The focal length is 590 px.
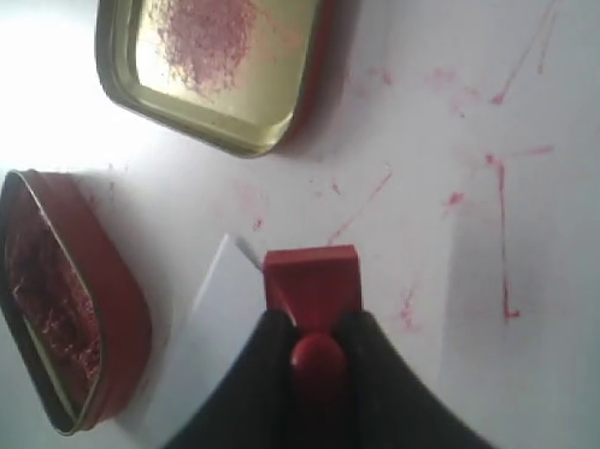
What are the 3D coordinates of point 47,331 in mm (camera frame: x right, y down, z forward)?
(-128, 54, 305)

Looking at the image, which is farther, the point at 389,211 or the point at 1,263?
the point at 1,263

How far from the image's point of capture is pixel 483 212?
5.86 inches

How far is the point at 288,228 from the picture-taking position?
0.195 meters

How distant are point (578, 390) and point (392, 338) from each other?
0.161 ft

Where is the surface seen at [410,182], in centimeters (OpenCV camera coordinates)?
(3.0, -1.2, 16.3)

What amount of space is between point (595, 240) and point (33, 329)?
10.82 inches

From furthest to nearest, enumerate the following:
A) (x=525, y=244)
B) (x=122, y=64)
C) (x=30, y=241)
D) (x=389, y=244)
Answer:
(x=30, y=241)
(x=122, y=64)
(x=389, y=244)
(x=525, y=244)

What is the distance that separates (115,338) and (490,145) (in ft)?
0.559

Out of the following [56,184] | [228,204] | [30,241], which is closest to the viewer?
[228,204]

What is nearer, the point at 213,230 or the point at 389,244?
the point at 389,244

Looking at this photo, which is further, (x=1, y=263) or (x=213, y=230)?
(x=1, y=263)

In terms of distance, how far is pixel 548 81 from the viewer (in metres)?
0.138

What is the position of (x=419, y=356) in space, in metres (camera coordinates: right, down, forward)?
(0.032, 0.036, 0.161)

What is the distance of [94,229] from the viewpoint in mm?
276

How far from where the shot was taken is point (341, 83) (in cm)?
18.0

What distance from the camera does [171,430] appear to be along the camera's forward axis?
0.250 m

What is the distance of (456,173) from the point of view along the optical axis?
15.4cm

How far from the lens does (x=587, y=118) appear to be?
0.132 metres

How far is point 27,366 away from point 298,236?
0.181m

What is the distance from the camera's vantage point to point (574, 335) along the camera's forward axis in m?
0.135

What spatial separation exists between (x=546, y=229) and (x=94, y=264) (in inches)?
7.42
